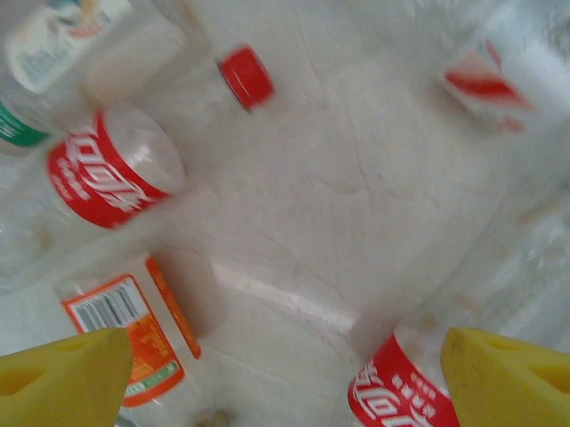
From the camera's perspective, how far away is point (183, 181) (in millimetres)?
214

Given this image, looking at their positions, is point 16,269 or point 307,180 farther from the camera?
point 16,269

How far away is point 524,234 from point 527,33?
0.115m

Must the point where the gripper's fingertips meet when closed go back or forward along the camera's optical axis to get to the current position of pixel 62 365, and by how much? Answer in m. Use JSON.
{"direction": "back", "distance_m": 0.024}

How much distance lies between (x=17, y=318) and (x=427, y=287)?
322 millimetres

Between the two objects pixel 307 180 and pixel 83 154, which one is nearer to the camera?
pixel 83 154

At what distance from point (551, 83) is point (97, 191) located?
21.2 cm

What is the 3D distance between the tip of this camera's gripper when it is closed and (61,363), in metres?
0.051

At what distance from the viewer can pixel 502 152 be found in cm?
19.6

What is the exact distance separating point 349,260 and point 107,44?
18.0 cm

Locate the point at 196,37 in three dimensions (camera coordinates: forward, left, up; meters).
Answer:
(0.219, 0.053, 0.112)

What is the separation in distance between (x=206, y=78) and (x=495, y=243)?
20.3cm

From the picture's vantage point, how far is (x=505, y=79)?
0.140 meters

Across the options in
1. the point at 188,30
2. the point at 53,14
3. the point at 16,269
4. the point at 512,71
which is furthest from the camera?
the point at 16,269

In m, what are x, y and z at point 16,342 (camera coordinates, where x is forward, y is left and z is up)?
(0.294, 0.224, -0.109)

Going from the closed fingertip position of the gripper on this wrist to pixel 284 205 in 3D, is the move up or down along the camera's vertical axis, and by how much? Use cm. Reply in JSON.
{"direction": "up", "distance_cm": 4.1}

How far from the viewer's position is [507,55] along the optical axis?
13.7 cm

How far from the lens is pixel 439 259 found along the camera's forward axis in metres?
0.212

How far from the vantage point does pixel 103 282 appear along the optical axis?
7.74 inches

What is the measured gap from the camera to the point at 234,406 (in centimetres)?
26.0

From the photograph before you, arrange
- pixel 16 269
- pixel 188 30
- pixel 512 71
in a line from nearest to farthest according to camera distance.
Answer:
pixel 512 71
pixel 188 30
pixel 16 269

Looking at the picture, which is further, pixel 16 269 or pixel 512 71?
pixel 16 269

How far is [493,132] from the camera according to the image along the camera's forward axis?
0.195 metres

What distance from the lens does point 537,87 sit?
0.447ft

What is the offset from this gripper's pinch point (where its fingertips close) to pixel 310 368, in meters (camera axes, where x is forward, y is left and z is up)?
(0.149, -0.019, -0.072)

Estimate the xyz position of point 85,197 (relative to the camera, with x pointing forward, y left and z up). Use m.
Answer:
(0.186, 0.104, 0.009)
